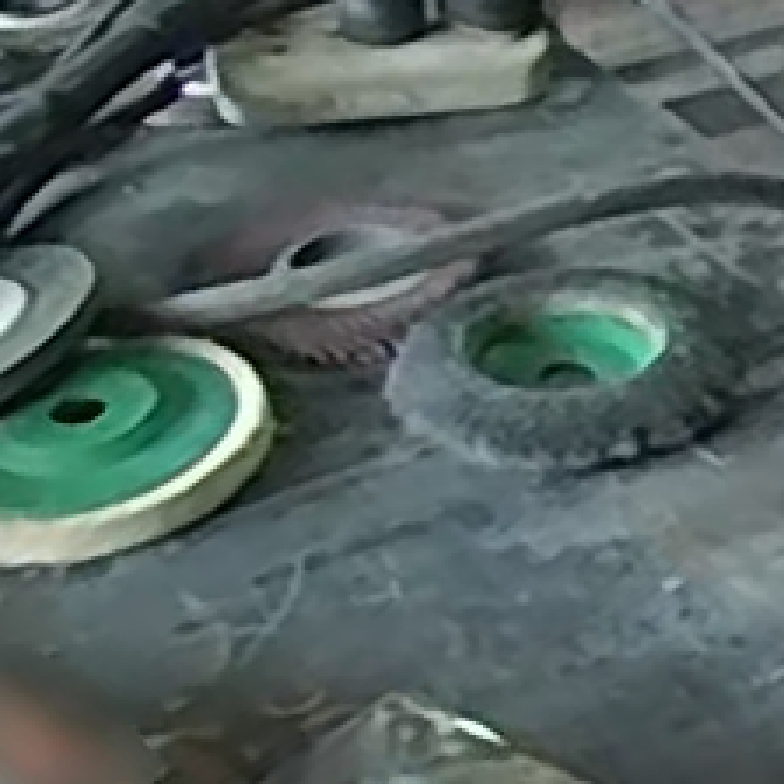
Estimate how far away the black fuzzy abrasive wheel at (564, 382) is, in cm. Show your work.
Edges: (382, 392), (739, 359)
Real size ~ 9.6 cm
Apparent size = sqrt((739 - 382)**2 + (392 - 359)**2) = 359 px
Focal length ~ 2030 px
Depth = focal length * real size / apparent size = 2030 * 9.6 / 359 = 54.3 cm
